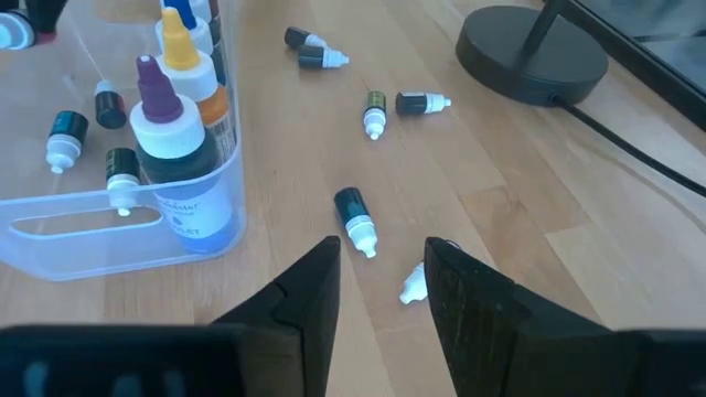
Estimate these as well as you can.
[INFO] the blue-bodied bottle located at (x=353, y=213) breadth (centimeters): 1.8
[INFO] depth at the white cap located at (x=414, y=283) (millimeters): 208
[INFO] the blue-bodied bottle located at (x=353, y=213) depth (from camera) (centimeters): 23.0
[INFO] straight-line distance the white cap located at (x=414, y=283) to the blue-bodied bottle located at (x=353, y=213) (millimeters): 58
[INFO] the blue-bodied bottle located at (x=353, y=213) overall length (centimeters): 5.0
